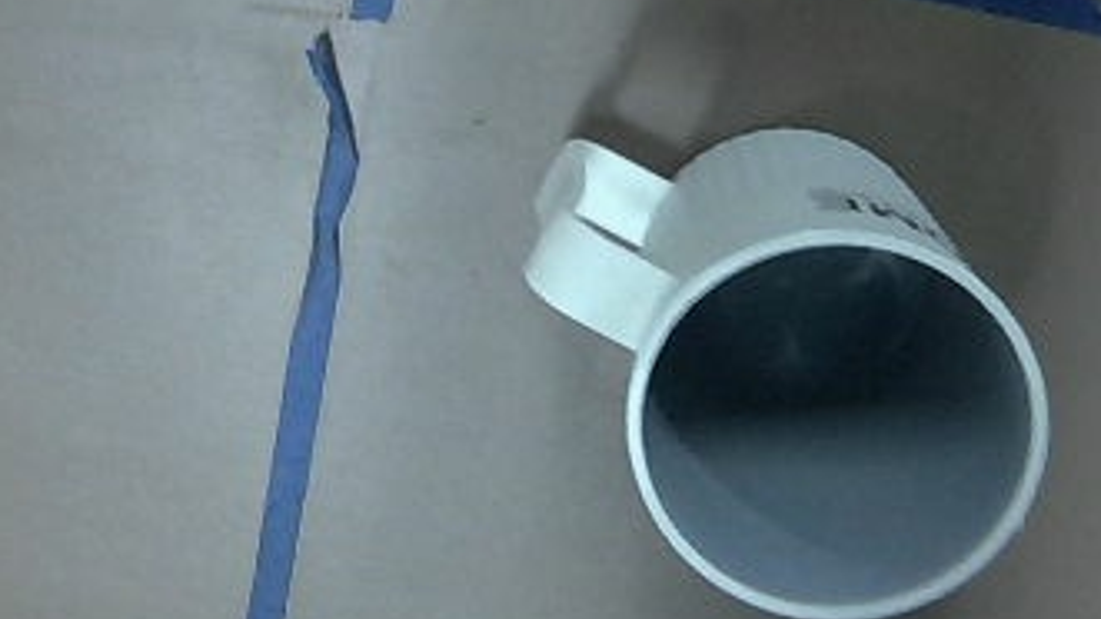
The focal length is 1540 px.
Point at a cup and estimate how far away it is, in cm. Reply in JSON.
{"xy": [839, 407], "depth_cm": 39.6}
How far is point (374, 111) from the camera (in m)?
0.39
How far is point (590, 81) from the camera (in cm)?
38.7
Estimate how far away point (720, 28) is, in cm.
38.3
